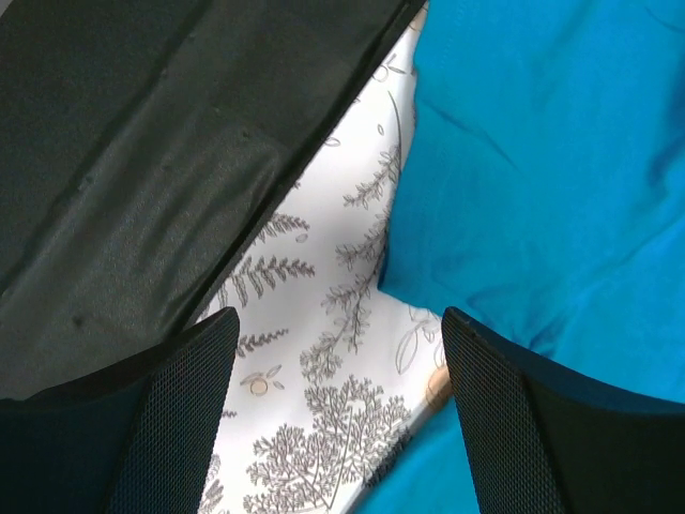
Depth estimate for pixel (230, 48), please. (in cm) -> about 17.1 cm
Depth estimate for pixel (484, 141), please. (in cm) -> about 18.5 cm
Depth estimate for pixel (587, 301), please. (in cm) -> about 19.9 cm
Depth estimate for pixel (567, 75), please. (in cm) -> about 18.9 cm
